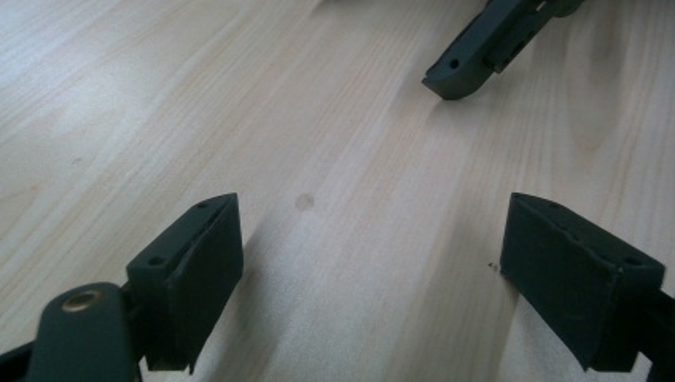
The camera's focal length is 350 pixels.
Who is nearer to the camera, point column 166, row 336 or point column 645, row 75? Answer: point column 166, row 336
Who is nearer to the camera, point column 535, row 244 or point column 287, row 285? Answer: point column 535, row 244
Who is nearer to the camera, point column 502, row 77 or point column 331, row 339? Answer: point column 331, row 339
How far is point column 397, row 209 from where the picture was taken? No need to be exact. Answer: about 0.11 m
